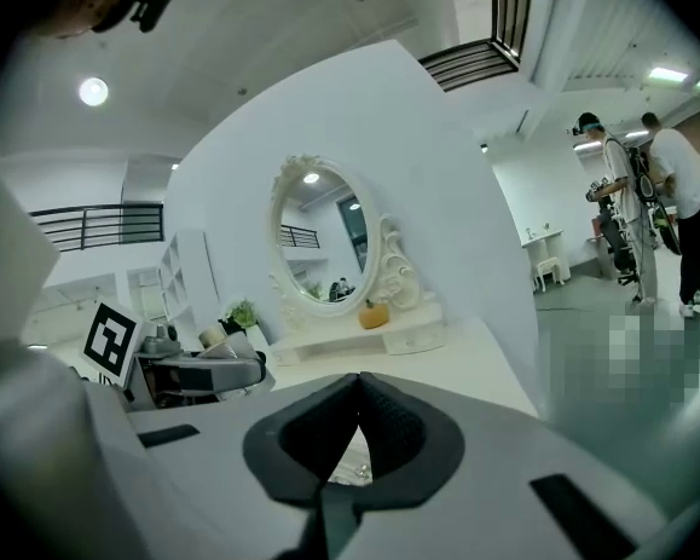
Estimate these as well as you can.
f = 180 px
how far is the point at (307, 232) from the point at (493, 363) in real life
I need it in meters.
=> 0.794
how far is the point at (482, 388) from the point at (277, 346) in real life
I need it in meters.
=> 0.740
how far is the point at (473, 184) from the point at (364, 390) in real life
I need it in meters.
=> 0.657
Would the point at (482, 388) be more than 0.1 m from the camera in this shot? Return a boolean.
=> true
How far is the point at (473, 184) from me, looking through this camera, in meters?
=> 0.475
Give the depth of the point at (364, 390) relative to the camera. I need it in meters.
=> 0.095
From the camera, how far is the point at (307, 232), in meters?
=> 0.792
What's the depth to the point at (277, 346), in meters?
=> 0.737
